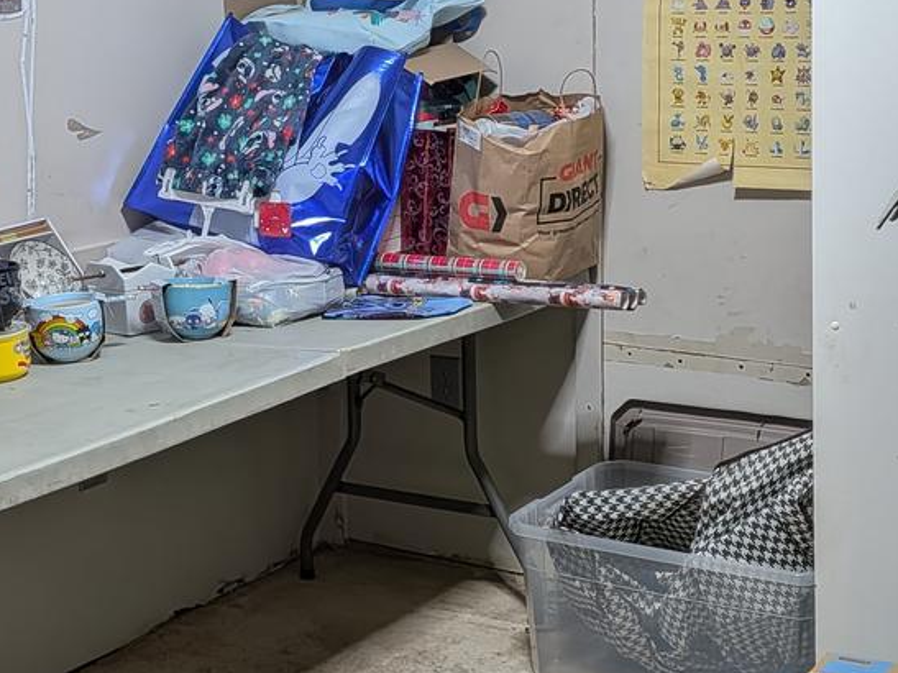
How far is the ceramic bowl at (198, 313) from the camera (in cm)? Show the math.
Endpoints: (160, 309), (235, 309)
Real size ≈ 13.3 cm
Apparent size = 235 - 160 = 75 px
Focal length ≈ 1750 px
Depth = focal length * real size / apparent size = 1750 * 13.3 / 75 = 310.3 cm
